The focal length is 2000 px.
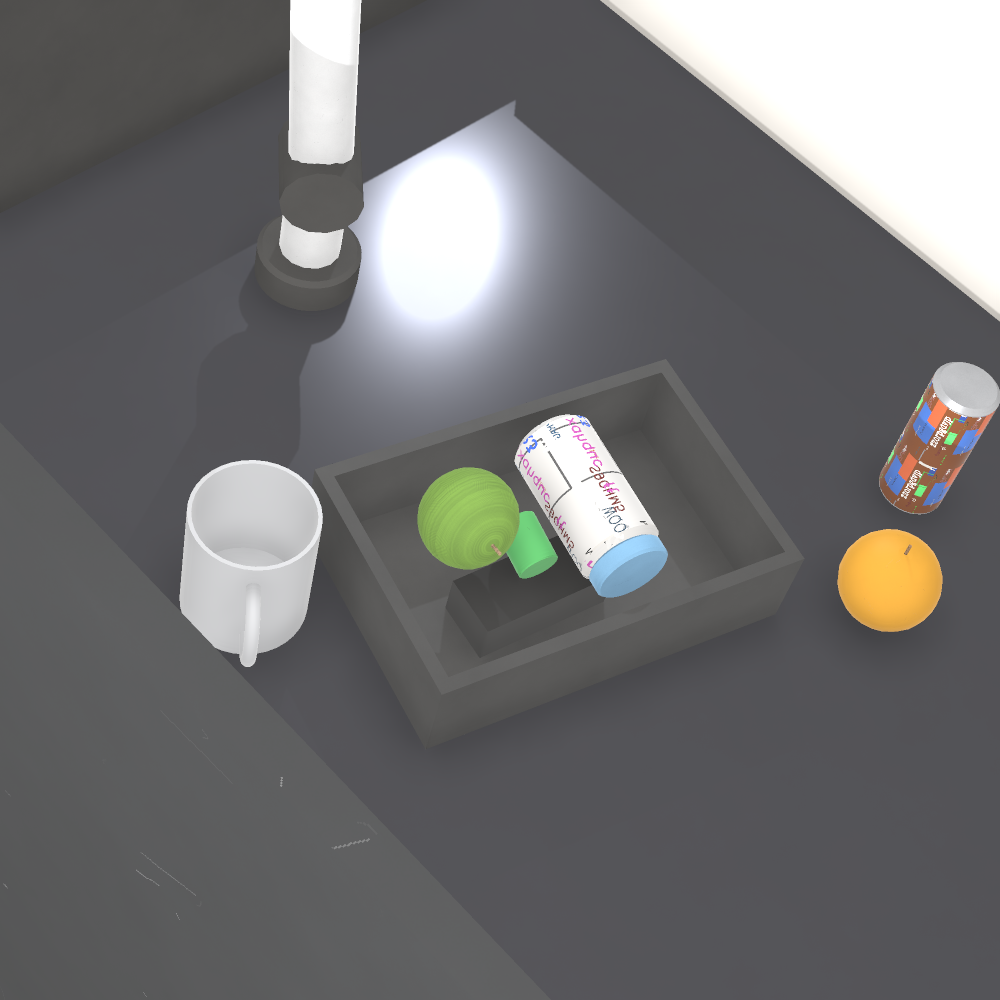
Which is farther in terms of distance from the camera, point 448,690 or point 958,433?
point 958,433

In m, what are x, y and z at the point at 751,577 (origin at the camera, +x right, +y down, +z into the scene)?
(0.181, 0.056, 1.434)

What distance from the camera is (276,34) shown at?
5.646 feet

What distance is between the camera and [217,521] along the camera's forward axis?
1419 mm

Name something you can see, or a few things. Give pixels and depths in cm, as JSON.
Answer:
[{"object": "cylinder", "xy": [531, 547], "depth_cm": 142.1}, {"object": "jar", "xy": [590, 505], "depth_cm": 141.7}]

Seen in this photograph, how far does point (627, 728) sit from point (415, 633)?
0.181 m

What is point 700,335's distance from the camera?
1668 millimetres

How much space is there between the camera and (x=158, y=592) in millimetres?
743

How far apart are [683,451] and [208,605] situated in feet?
1.301

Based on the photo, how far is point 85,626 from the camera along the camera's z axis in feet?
2.501

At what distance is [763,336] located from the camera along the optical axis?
1680 millimetres

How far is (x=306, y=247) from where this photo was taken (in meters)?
1.569

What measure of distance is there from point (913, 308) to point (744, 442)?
0.236 m

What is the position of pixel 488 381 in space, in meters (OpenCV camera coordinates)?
(-0.009, -0.095, 1.598)

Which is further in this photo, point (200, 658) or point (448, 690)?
point (448, 690)

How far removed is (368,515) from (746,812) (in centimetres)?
35.2

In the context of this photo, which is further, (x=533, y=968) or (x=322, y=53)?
(x=322, y=53)

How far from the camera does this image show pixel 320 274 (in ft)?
5.206
